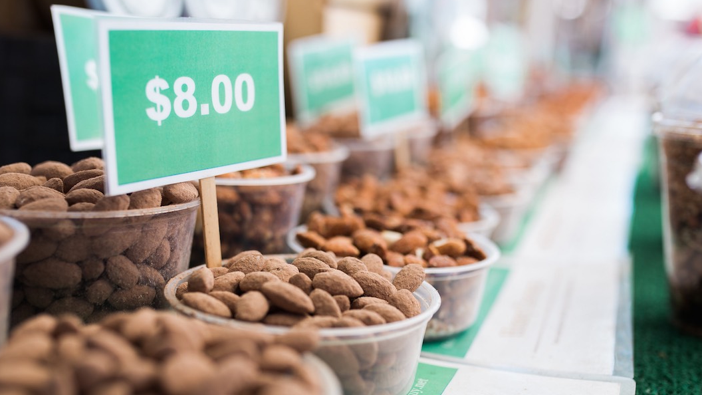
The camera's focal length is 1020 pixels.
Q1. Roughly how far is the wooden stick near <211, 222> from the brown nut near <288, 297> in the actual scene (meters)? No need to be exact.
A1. 0.10

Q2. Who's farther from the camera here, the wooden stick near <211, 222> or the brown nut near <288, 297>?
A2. wooden stick

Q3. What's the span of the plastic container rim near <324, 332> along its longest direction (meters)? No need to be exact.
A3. 0.11

